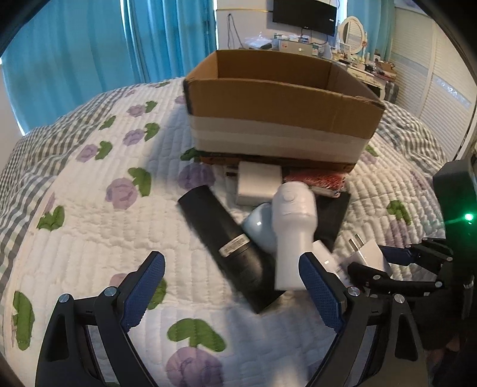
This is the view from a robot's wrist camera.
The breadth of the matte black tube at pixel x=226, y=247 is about 3.9 cm.
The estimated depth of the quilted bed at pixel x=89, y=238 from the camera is 15.0 cm.
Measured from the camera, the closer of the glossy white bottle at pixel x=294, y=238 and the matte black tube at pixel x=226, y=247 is the glossy white bottle.
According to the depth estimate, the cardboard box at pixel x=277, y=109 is 15.9 cm from the camera.
